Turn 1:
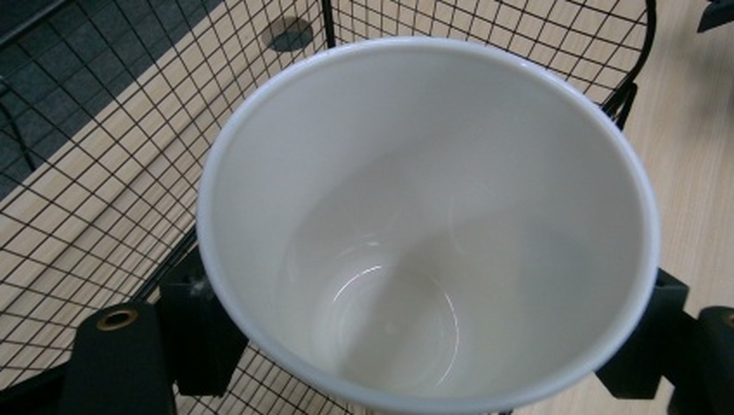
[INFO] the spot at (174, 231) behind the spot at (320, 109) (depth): 19.2 cm
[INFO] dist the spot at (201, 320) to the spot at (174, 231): 22.5 cm
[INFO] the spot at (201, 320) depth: 6.6 cm
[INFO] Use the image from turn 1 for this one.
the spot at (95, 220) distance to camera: 27.0 cm
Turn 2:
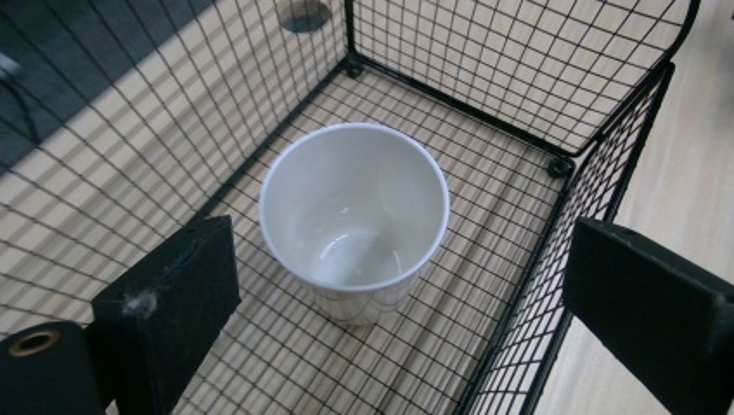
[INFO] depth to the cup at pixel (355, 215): 23.6 cm
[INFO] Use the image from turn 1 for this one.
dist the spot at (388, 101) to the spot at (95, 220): 28.1 cm
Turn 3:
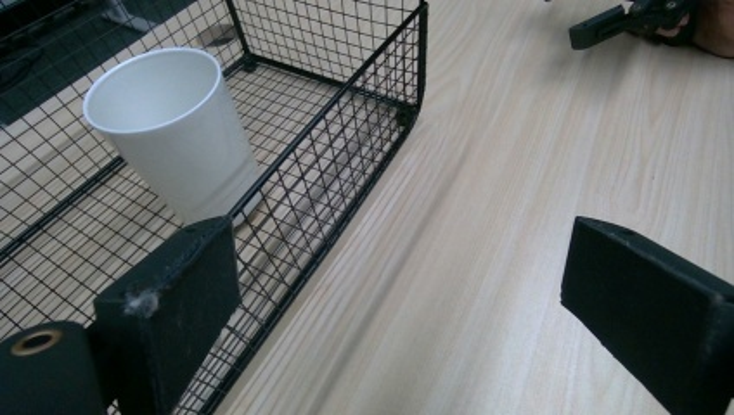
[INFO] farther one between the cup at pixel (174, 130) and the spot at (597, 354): the spot at (597, 354)
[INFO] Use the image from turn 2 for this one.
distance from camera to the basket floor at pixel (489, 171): 27.4 cm
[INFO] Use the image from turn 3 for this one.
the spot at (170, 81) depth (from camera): 23.3 cm
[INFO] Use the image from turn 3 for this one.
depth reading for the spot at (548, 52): 37.9 cm
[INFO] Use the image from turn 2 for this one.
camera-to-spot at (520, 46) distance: 33.4 cm
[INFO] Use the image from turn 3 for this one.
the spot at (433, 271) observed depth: 25.0 cm
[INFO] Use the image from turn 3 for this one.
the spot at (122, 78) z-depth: 21.5 cm
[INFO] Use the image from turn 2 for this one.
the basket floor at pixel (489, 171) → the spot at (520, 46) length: 14.1 cm
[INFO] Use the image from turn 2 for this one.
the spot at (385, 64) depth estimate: 31.4 cm
